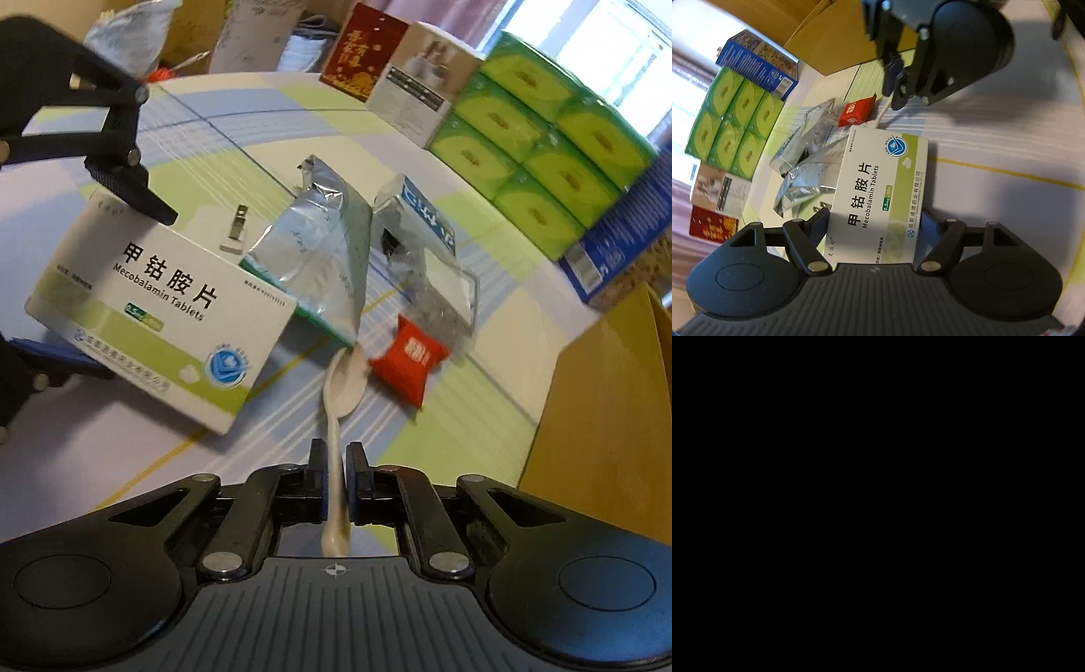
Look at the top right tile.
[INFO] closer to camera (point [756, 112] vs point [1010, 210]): point [1010, 210]
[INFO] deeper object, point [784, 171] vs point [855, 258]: point [784, 171]
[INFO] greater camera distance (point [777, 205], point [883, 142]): point [777, 205]
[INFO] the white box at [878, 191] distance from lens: 14.0cm
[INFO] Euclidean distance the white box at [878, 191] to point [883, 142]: 3.8cm
